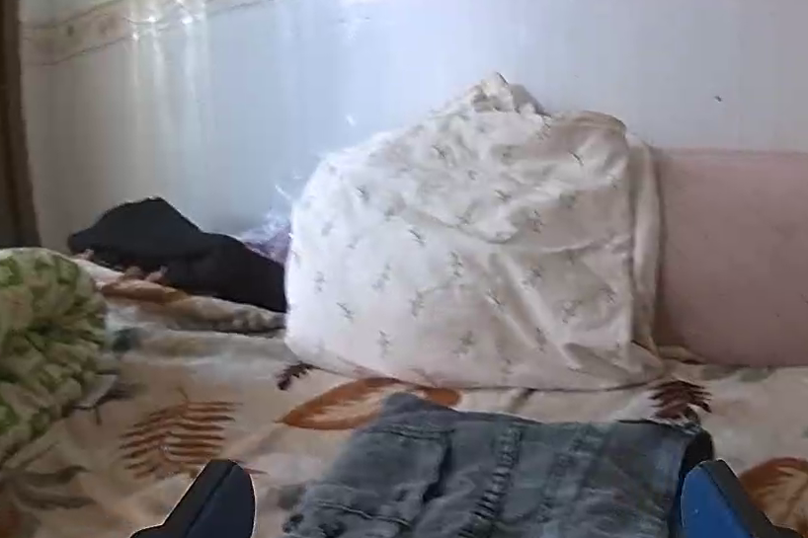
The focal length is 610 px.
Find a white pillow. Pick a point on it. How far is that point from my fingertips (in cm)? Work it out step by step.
Where the fingertips would meet: at (465, 467), depth ≈ 12.9 cm
White pillow: at (478, 244), depth ≈ 58.0 cm
Ahead = object depth - fingertip depth = 58.0 - 12.9 = 45.1 cm
Right of the fingertips ≈ 1.7 cm
Down from the fingertips ≈ -9.0 cm
Total distance = √(ahead² + right² + down²) = √(45.1² + 1.7² + (-9.0)²) = 46.0 cm
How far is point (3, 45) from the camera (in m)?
0.940
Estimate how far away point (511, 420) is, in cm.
38.8
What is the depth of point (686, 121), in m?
0.846
